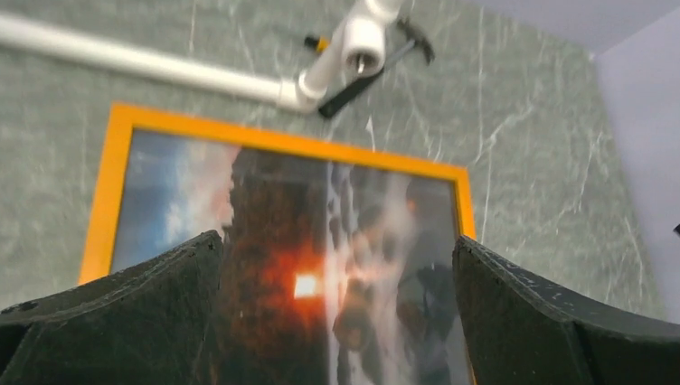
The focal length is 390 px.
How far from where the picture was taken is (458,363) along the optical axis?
466 mm

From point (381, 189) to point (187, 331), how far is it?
0.382 meters

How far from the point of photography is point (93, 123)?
1.226 ft

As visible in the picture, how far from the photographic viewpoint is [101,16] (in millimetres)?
408

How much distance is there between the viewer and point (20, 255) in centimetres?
32.0

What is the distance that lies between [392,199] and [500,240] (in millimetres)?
193

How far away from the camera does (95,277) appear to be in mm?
330

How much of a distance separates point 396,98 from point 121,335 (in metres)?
0.514

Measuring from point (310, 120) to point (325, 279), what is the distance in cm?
19.3

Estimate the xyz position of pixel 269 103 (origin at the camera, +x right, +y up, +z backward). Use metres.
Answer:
(-0.083, 0.105, -0.463)

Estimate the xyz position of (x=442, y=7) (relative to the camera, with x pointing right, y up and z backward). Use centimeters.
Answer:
(17.8, 32.0, -66.8)

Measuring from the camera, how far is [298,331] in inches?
15.32

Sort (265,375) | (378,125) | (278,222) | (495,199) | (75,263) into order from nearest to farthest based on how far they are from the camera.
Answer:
1. (75,263)
2. (265,375)
3. (278,222)
4. (378,125)
5. (495,199)

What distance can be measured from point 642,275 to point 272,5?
784 millimetres

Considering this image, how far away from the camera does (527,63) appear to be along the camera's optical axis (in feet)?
2.417

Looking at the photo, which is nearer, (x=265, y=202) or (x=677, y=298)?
(x=265, y=202)

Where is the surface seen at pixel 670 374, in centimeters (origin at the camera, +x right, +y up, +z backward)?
(4.3, -2.4, -4.9)

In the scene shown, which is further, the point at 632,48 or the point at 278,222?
the point at 632,48

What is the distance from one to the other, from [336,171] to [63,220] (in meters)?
0.271

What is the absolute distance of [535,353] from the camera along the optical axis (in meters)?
0.079

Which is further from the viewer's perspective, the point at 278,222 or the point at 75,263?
the point at 278,222

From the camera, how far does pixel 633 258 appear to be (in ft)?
2.298

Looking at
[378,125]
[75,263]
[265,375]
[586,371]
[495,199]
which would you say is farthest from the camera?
[495,199]
